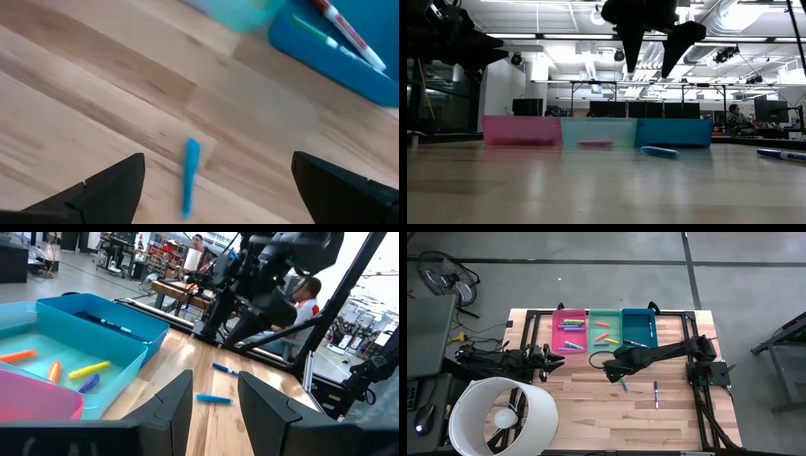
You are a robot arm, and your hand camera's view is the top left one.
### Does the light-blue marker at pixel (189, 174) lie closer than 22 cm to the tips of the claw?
yes

